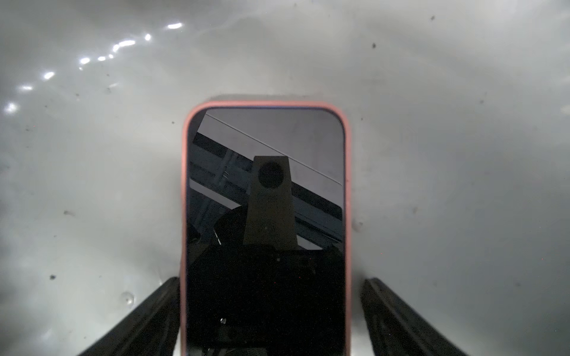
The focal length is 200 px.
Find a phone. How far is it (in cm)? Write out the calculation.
Location: (265, 215)
Endpoints: (183, 228), (348, 228)
Size in pixels = 348 - 183 = 165 px
Physical size ~ 7.5 cm
Depth = focal length * physical size / size in pixels = 200 * 7.5 / 165 = 9.1 cm
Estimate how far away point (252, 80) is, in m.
0.092
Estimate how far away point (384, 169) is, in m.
0.094
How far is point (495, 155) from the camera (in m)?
0.094
